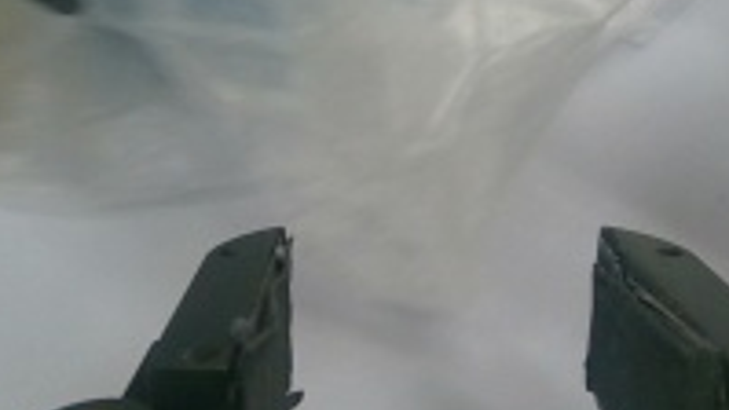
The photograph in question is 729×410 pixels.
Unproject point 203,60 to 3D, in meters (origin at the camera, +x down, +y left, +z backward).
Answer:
(-0.033, 0.037, -0.186)

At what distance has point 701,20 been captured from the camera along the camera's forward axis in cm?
19.7

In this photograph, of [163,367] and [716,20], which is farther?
[716,20]

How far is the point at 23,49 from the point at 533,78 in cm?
12.1

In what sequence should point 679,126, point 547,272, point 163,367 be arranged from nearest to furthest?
point 163,367 → point 547,272 → point 679,126

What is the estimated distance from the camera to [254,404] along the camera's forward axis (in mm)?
75

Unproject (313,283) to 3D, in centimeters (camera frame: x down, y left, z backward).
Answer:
(1.6, 1.0, -15.8)

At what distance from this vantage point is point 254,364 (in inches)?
3.00

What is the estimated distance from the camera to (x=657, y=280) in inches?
3.41

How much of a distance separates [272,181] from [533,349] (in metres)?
0.07

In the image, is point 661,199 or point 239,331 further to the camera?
point 661,199

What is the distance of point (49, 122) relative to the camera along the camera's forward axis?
191mm

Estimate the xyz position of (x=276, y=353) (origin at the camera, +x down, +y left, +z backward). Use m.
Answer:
(0.016, 0.010, -0.086)

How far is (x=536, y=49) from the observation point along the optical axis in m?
0.19

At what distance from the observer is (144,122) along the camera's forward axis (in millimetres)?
188

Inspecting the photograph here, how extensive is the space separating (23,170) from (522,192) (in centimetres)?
11.2

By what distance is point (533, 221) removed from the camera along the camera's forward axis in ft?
0.54

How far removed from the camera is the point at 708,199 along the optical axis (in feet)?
0.54

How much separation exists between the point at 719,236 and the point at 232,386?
121mm

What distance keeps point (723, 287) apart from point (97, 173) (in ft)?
0.45

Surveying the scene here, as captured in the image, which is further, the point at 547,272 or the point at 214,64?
the point at 214,64

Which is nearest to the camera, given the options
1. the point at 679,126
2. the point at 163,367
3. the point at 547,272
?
the point at 163,367
